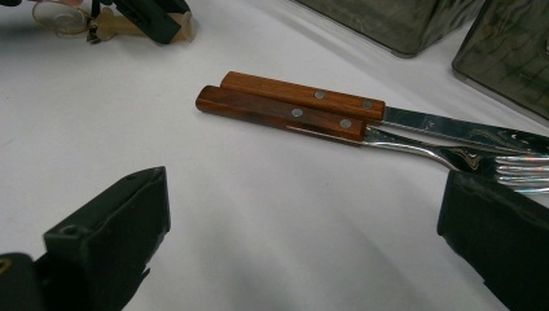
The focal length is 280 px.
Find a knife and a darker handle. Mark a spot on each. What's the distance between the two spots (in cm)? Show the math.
Knife: at (368, 109), depth ~ 15.1 cm
Darker handle: at (222, 101), depth ~ 16.1 cm
Difference across the image ~ 8.1 cm
Depth difference = 16.1 - 15.1 = 1.0 cm
Distance = sqrt(difference across the image**2 + depth difference**2) = sqrt(8.1**2 + 1.0**2) = 8.2 cm
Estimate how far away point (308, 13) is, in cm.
23.3
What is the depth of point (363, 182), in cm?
13.6
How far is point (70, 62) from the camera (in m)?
0.211
